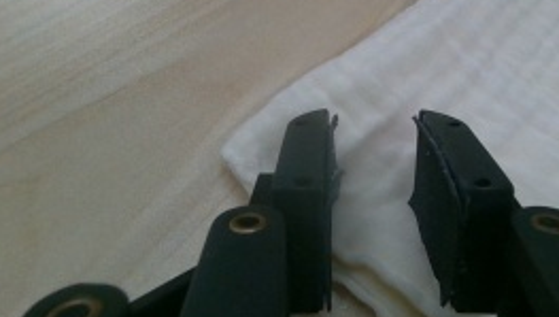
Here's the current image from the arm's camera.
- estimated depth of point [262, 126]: 0.120 meters
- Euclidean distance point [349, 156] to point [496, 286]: 0.040 meters
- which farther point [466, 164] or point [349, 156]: point [349, 156]
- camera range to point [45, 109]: 0.126 meters
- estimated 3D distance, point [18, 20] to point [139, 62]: 0.039 meters
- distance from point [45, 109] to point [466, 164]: 0.105 meters
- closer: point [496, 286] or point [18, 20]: point [496, 286]
